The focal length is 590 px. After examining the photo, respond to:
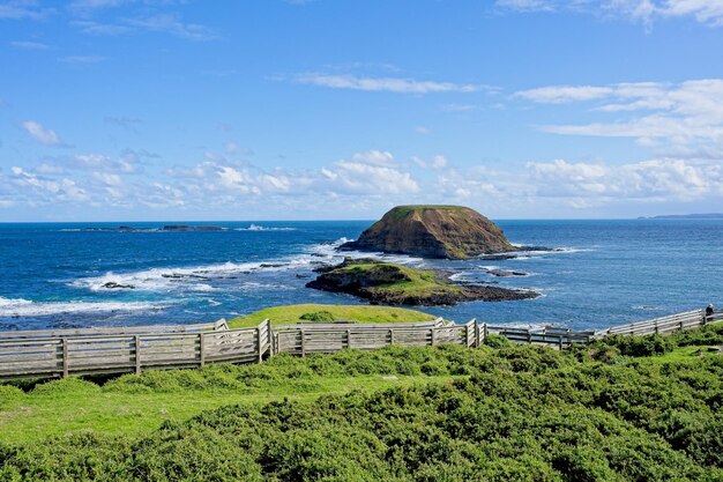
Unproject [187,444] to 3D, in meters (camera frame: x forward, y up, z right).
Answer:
(11.11, -3.81, -3.26)

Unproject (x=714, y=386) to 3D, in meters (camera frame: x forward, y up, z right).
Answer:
(15.38, -3.78, 9.16)

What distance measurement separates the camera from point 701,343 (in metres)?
27.9

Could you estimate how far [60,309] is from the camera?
6147cm

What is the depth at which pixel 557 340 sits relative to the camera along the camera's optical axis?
107 ft

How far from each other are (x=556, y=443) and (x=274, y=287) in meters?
69.5

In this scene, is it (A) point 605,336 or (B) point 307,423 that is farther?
(A) point 605,336

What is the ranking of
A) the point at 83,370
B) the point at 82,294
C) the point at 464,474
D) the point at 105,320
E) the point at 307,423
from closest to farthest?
the point at 464,474 < the point at 307,423 < the point at 83,370 < the point at 105,320 < the point at 82,294

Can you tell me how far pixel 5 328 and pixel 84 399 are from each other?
1662 inches

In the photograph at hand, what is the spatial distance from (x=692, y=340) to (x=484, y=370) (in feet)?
49.9

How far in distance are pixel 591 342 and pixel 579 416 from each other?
18084 mm

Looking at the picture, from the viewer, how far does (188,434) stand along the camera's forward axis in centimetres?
1185

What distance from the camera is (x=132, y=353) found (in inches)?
738

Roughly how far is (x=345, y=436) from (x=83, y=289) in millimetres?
72724

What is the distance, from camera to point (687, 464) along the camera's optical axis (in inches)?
428

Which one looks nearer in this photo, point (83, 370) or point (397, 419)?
point (397, 419)

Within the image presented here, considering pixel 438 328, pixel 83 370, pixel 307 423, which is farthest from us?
pixel 438 328

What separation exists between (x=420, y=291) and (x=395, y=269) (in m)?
6.48

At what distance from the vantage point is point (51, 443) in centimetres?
1146

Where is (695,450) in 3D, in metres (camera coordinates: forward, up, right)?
(11.47, -4.05, 6.47)

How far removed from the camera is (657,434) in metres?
12.4

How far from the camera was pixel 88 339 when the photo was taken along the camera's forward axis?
18.2 m

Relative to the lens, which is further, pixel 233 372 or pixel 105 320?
pixel 105 320
